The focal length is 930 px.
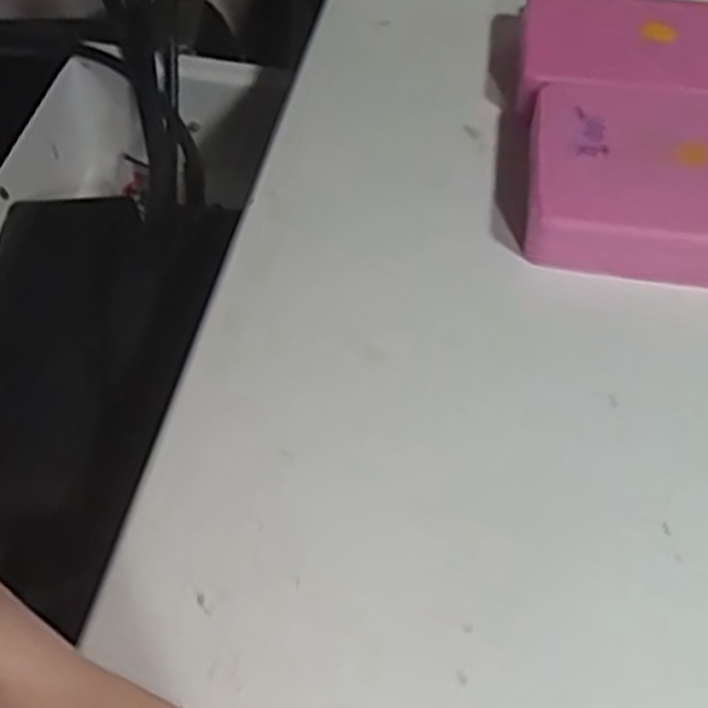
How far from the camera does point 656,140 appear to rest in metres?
0.251

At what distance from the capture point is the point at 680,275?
0.246 meters

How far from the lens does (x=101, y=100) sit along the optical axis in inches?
14.75

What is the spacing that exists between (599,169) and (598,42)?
5.2cm

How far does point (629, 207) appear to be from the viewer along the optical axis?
23.7cm

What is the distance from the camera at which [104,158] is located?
1.294 ft

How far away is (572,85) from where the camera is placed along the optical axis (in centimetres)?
26.5

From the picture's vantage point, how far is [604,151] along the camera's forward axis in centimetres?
24.8

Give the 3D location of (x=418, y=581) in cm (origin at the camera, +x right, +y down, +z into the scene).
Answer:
(4.2, 15.6, 67.8)

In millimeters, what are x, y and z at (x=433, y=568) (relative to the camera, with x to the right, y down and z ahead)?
(52, 145, 672)

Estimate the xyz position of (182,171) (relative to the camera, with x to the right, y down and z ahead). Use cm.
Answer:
(-6.4, -6.8, 34.0)

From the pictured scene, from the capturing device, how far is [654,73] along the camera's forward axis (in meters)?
0.268

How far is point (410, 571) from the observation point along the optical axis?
26.71 inches

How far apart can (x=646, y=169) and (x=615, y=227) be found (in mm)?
22
